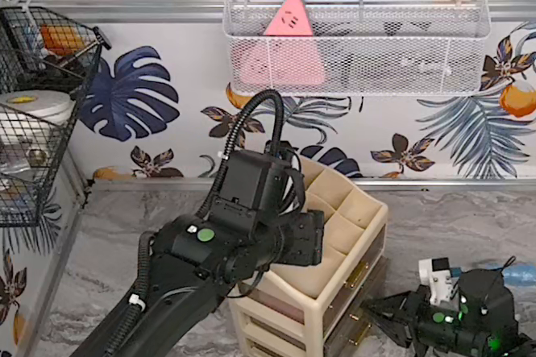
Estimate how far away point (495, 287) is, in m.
0.742
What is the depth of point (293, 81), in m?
0.921
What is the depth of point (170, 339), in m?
0.526
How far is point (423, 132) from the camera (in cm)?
120.3
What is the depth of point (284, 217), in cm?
66.5
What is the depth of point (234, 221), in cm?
60.3
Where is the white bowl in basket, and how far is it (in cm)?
(27, 117), 80.8 cm
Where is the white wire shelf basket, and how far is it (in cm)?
(338, 43), 104.5 cm
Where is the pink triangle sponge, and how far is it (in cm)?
(282, 57), 89.1 cm
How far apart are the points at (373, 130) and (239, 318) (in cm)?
51.2
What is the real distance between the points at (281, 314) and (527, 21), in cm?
63.7
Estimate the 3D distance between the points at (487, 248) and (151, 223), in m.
0.654
